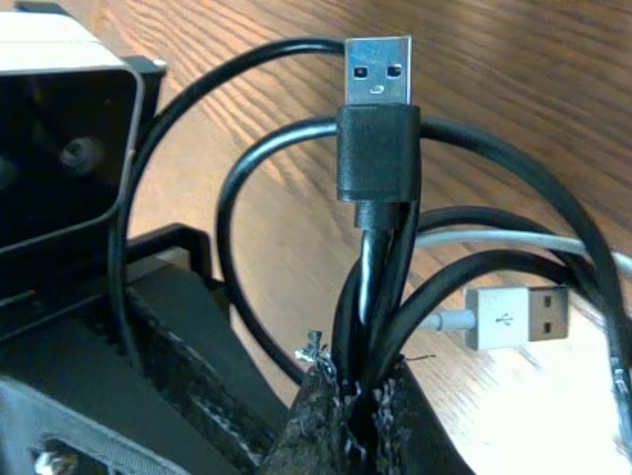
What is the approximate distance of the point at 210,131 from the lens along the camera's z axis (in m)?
0.386

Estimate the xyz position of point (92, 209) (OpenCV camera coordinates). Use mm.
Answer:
(-51, -7, 117)

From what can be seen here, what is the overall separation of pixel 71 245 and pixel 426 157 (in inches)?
5.95

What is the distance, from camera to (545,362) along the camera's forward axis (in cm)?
17.9

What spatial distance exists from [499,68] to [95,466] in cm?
18.7

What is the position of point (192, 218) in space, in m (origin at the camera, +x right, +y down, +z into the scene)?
(-0.100, -0.016, 0.410)

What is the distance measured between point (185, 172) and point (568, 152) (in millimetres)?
319

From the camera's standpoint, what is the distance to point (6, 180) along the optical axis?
0.096m

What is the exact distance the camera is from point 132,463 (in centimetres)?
10.0

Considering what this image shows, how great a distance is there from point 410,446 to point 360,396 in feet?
0.071

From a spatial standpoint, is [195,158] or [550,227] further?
[195,158]

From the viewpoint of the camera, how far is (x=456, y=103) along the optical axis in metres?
0.209

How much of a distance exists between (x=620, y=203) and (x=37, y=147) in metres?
0.166

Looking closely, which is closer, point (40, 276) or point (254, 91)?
point (40, 276)

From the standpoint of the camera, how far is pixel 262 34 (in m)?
0.329

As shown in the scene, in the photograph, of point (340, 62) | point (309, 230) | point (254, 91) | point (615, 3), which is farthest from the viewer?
point (254, 91)

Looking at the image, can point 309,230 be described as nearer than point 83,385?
No

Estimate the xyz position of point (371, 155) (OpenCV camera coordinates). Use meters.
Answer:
(0.010, -0.015, 0.090)

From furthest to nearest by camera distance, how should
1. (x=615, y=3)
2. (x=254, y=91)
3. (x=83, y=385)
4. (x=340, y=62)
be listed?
(x=254, y=91) → (x=340, y=62) → (x=615, y=3) → (x=83, y=385)

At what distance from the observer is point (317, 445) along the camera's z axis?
6.9 centimetres

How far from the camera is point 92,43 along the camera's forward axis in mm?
103

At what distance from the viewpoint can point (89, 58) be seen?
9.7 cm

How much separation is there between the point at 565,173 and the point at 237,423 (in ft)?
0.453
